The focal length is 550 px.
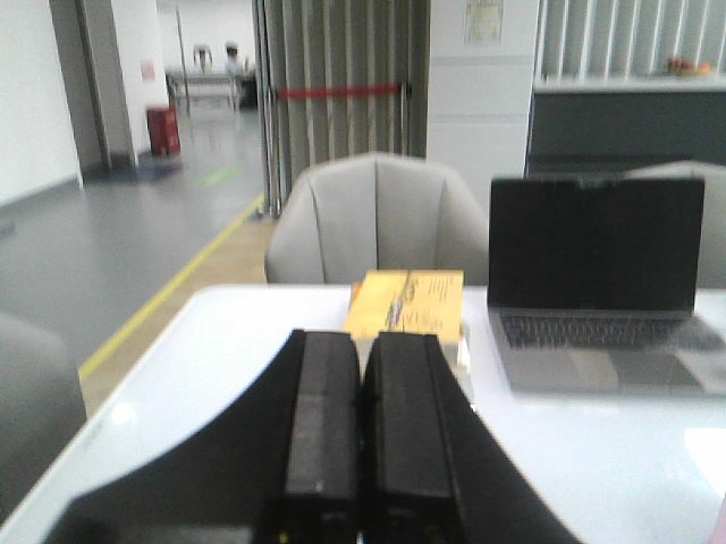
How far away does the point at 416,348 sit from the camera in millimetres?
108

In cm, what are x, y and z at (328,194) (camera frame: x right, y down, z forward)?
(-7.7, -11.3, 119.9)

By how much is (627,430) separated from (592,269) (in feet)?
0.949

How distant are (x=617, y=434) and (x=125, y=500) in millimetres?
632

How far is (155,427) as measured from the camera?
620mm

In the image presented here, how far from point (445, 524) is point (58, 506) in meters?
0.567

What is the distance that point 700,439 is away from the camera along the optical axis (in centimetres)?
58.4

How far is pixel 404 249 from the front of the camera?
4.024 feet

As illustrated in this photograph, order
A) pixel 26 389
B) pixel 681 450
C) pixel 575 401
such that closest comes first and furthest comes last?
pixel 681 450, pixel 575 401, pixel 26 389

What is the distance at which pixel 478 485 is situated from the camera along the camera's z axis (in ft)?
0.238

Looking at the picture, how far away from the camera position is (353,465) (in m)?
0.076

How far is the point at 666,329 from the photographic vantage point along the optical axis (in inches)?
30.84

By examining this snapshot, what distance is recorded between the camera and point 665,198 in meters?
0.806

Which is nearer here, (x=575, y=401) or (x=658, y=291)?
(x=575, y=401)

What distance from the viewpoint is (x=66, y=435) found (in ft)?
2.600

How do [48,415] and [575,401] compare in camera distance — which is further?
[48,415]

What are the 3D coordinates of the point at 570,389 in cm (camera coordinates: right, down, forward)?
(24.3, 16.8, 66.1)

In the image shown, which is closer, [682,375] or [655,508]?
[655,508]

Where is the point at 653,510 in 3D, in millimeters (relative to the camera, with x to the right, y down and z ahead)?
(258, 235, 498)

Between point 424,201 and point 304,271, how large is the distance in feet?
0.983

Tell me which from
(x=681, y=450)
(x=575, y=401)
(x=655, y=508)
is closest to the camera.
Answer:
(x=655, y=508)

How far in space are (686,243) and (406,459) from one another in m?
0.872

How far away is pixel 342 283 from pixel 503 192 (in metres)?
0.508
